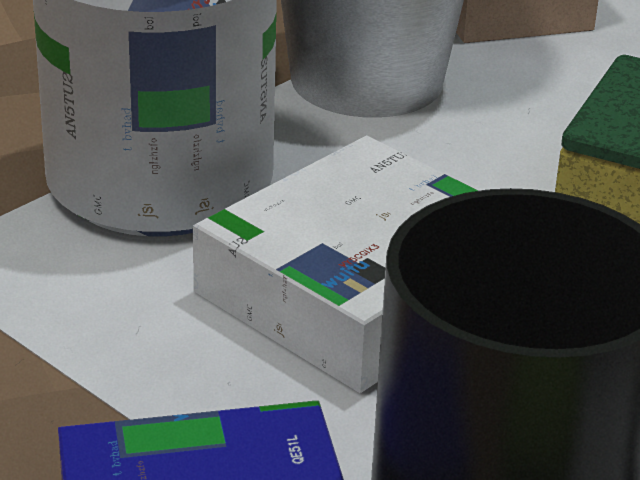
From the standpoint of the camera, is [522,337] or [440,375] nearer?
[440,375]

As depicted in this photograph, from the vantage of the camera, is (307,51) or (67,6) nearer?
(67,6)

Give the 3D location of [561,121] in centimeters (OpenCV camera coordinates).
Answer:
(9.6, -4.7, 65.1)

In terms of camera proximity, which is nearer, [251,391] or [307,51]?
[251,391]

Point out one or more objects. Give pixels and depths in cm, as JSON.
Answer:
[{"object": "box", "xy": [318, 254], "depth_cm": 51.8}]

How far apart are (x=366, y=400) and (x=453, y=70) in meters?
0.222

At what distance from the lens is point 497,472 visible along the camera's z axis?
394mm

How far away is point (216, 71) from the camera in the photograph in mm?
538

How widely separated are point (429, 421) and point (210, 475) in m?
0.067

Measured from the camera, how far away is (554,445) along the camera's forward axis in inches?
15.29

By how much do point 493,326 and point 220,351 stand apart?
0.341 feet

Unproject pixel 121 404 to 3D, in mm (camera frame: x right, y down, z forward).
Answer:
(-60, 50, 497)

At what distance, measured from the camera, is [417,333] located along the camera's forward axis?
388 mm

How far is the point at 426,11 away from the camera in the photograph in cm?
62.2

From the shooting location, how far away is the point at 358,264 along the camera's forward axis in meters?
0.514

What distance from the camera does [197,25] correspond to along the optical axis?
1.723 ft

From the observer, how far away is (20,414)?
0.492 meters

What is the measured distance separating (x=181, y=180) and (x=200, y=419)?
5.07 inches
